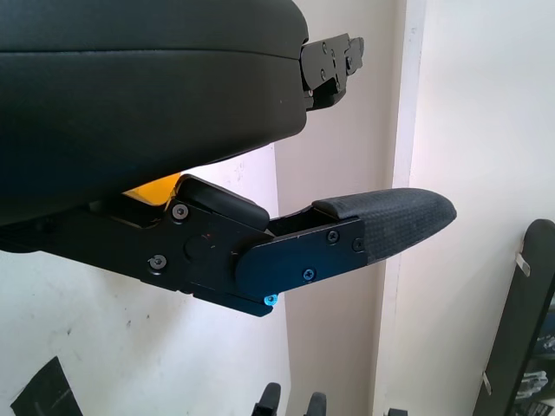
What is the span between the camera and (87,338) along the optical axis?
227mm

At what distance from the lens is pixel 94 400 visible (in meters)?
0.23

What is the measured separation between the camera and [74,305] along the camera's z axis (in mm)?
218
